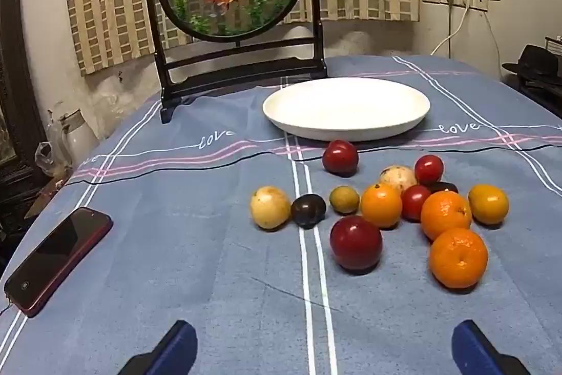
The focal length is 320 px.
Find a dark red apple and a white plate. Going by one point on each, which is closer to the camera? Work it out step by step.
Dark red apple: at (355, 241), depth ≈ 22.5 cm
White plate: at (327, 109), depth ≈ 48.9 cm
Depths: 22.5 < 48.9
Closer to the camera: dark red apple
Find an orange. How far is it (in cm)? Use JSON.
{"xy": [458, 257], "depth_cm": 20.6}
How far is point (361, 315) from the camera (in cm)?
21.0
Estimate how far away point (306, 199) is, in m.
0.278
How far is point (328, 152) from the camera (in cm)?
33.2
